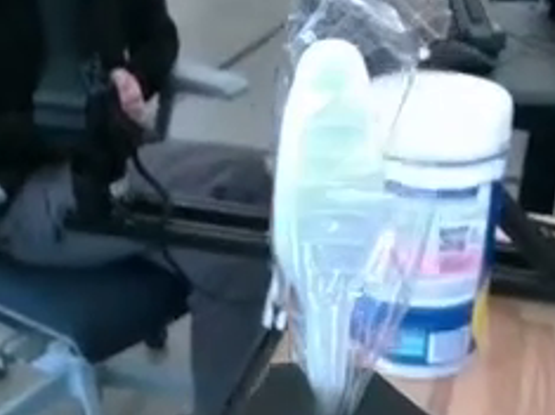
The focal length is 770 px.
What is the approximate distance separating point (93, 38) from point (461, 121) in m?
0.388

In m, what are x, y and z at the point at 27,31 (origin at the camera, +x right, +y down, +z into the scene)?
(-0.401, -0.279, 1.236)

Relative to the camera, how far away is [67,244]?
133.7cm

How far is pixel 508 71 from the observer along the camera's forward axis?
1.114m

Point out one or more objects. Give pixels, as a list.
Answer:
- clear wrapper [327,173]

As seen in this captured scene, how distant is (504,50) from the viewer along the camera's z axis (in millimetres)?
1211

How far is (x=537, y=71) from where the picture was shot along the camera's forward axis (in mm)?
1112

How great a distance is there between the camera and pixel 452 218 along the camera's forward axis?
0.527 metres

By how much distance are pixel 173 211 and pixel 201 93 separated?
81.4cm

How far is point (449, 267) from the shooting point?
54.5 cm

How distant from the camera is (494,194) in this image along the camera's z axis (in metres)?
0.537

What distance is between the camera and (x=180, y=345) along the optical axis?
1965 mm

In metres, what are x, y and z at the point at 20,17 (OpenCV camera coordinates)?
(-0.409, -0.299, 1.226)

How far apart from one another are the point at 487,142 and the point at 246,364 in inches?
10.05

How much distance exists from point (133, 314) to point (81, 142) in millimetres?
645
